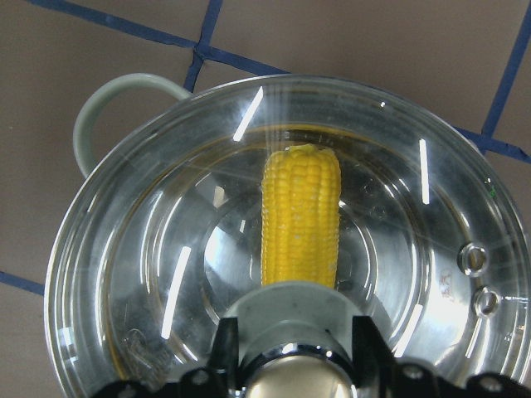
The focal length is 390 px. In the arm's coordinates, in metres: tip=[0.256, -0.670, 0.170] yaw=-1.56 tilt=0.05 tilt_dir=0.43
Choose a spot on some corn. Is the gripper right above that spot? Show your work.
Corn: pixel (301, 184)
Where the gripper would land: (295, 337)
Error right in the image ≈ 0.008 m
Error up in the image ≈ 0.062 m
Image right, in the arm's axes = (cos(yaw), sin(yaw)) = (cos(-1.56), sin(-1.56)) = (0.011, -1.000)
Image up, in the arm's axes = (-sin(yaw), cos(yaw)) = (1.000, 0.011)
Move = error right × image right + error up × image up = 0.008 × (0.011, -1.000) + 0.062 × (1.000, 0.011) = (0.062, -0.007) m
Goal = tip + move = (0.256, -0.670) + (0.062, -0.007) = (0.318, -0.677) m
Length of the move = √(0.062² + (-0.007)²) = 0.062 m
Lined up (within 0.02 m)? 0.062 ≥ 0.02, so no
